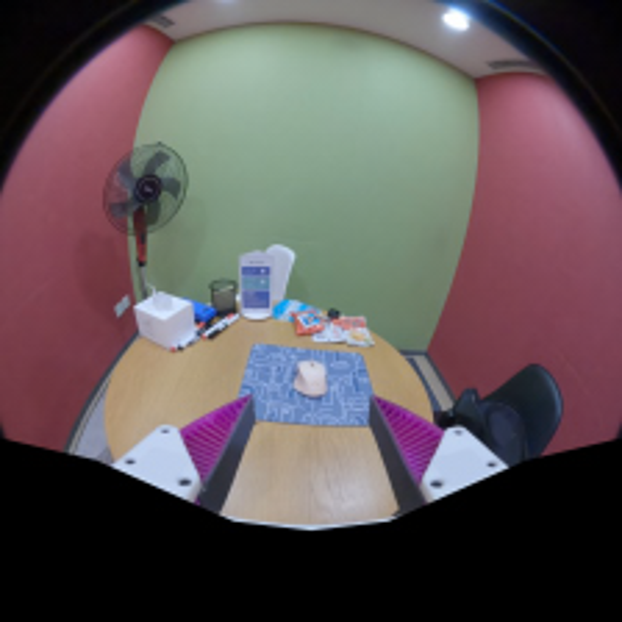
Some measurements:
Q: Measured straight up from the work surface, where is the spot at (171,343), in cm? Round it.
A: 2
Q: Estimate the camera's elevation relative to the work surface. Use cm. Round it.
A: 40
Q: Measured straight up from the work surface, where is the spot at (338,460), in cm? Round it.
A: 0
